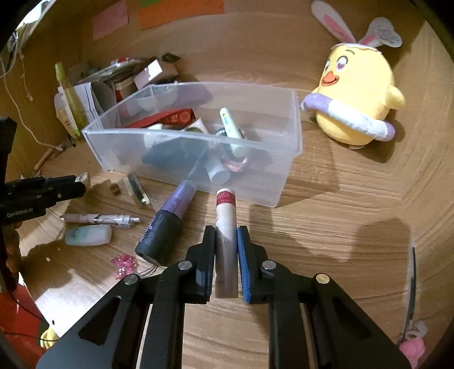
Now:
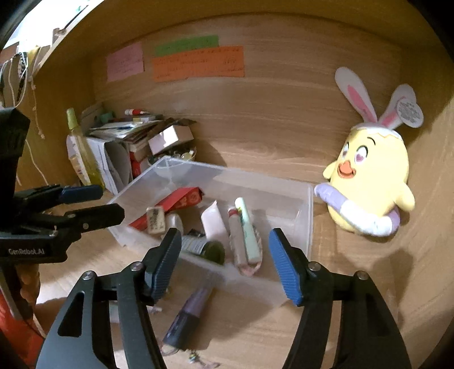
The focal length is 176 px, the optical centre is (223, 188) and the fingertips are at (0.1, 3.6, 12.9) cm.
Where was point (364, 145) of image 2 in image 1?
[343, 55]
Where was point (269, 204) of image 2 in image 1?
[256, 117]
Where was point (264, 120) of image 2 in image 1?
[245, 48]
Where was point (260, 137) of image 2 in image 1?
[243, 64]
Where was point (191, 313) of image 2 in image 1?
[168, 211]
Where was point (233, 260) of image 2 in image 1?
[218, 157]
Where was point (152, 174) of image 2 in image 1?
[138, 106]
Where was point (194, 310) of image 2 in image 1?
[172, 208]
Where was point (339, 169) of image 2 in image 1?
[323, 81]
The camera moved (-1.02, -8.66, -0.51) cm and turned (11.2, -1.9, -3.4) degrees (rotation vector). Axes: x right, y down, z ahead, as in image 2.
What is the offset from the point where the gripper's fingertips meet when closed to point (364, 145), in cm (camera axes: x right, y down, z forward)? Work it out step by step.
Match in image 1: (343, 55)
Lens distortion: too large to triangulate
Depth ≈ 18.3 cm
Right of the camera ≈ 19.9 cm
Down from the camera ≈ -6.1 cm
From the fingertips = (right, down, depth) − fingertips = (19.9, -6.1, 18.3) − (0.1, 3.6, 12.9) = (19.8, -9.7, 5.4) cm
Would the fingertips close on that exact spot? no
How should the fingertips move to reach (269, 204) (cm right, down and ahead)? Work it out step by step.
Match in image 1: (256, 117)
Lens distortion: too large to triangulate
Depth ≈ 27.9 cm
Right of the camera ≈ 7.5 cm
Down from the camera ≈ 2.6 cm
From the fingertips = (right, down, depth) − fingertips = (7.5, 2.6, 27.9) − (0.1, 3.6, 12.9) = (7.4, -1.0, 15.0) cm
Would the fingertips close on that exact spot? no
